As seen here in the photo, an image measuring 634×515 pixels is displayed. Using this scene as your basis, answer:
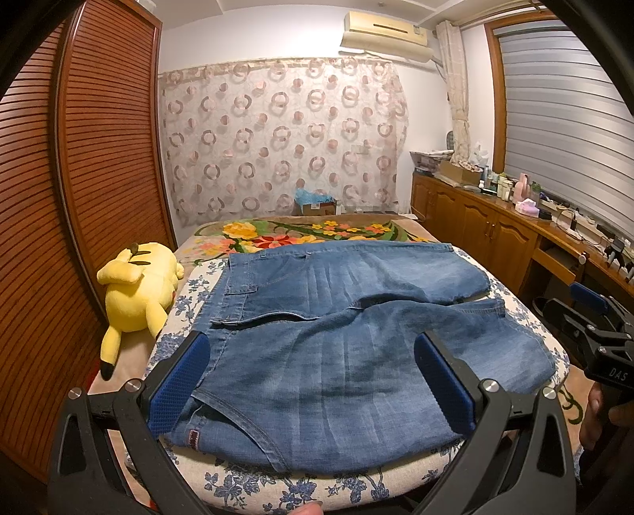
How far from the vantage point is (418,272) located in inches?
17.36

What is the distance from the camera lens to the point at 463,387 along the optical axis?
6.2cm

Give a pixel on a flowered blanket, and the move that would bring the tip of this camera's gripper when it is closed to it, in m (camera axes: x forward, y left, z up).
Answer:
[317,232], offset (1.227, -0.044, 0.222)

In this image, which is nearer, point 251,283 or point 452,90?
point 251,283

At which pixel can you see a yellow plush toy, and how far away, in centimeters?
(139, 293), 53.8 centimeters

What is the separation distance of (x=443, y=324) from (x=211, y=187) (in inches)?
83.54

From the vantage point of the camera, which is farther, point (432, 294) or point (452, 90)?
point (452, 90)

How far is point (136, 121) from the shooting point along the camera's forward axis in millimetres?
757

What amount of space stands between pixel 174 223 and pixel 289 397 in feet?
7.59

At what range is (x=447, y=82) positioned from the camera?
1.53m

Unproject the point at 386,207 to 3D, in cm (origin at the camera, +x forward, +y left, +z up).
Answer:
(220.9, -73.3, 55.4)

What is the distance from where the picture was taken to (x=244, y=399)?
211mm

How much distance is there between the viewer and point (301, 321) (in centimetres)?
29.9

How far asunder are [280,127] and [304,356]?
2.00m

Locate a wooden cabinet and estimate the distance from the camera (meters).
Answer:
(495,226), 1.195 meters

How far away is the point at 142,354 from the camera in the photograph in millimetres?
527

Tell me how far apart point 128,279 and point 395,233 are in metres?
1.29

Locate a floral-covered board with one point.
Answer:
(254,487)

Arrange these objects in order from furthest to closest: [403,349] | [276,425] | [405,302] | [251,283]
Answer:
[251,283], [405,302], [403,349], [276,425]

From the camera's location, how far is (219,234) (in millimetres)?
1298

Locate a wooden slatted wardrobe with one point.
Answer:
[79, 178]

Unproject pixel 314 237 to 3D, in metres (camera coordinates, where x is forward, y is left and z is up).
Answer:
(1.315, -0.023, 0.156)
